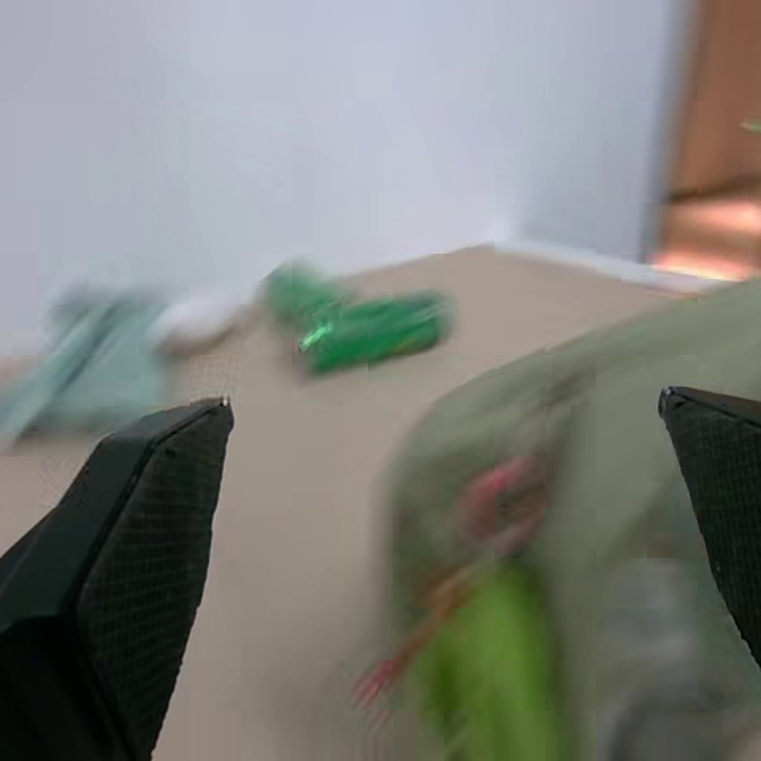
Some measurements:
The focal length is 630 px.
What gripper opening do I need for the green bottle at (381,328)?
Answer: About 55 mm.
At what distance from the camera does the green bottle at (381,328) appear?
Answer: Close to 570 mm.
